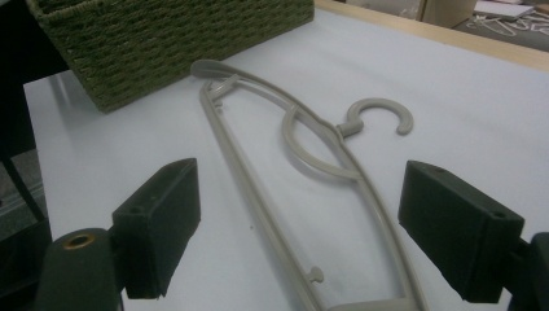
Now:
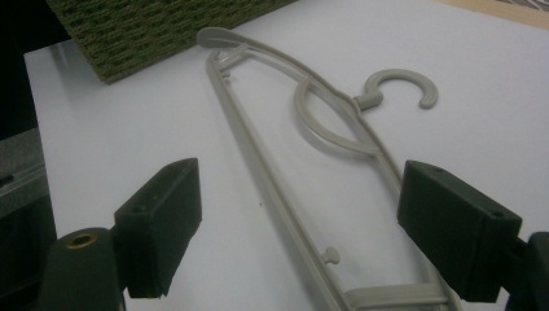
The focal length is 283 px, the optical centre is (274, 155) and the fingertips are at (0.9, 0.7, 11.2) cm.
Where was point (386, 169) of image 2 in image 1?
[367, 193]
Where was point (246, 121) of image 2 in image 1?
[237, 148]
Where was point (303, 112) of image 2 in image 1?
[290, 139]
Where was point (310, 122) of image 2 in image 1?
[296, 149]
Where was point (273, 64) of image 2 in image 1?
[263, 93]
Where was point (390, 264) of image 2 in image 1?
[370, 282]
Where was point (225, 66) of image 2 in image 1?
[218, 96]
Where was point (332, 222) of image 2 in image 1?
[317, 243]
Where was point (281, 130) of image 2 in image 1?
[270, 156]
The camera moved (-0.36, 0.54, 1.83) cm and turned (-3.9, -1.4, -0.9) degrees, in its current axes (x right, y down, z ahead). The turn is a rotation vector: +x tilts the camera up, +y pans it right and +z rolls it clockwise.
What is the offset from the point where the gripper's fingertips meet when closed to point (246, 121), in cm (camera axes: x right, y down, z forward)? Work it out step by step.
In image 1: (237, 148)
Lens distortion: small
With the camera's turn undone = (237, 148) rotated by (3.9, 1.4, 0.9) degrees = (244, 128)
Parallax in y = 128 - 121 = 7 px, too small to triangulate
Estimated depth ≈ 27.0 cm
Right of the camera = (x - centre x) × depth / focal length = (246 - 274) × 27.0 / 283 = -2.7 cm
Down from the camera = (y - centre y) × depth / focal length = (121 - 155) × 27.0 / 283 = -3.2 cm
From the fingertips = (right, down, depth) - fingertips = (-2.7, -3.2, 27.0) - (0.9, 0.7, 11.2) = (-3.6, -3.9, 15.8) cm
Is that point where the fingertips would close? no
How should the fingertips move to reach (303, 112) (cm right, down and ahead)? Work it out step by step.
In image 1: (290, 139)
Lens distortion: small
With the camera's turn undone = (290, 139) rotated by (3.9, 1.4, 0.9) degrees = (297, 120)
Parallax in y = 120 - 112 = 8 px, too small to triangulate
Estimated depth ≈ 25.2 cm
Right of the camera = (x - centre x) × depth / focal length = (303 - 274) × 25.2 / 283 = 2.6 cm
Down from the camera = (y - centre y) × depth / focal length = (112 - 155) × 25.2 / 283 = -3.8 cm
From the fingertips = (right, down, depth) - fingertips = (2.6, -3.8, 25.2) - (0.9, 0.7, 11.2) = (1.7, -4.5, 14.0) cm
Is that point where the fingertips would close? no
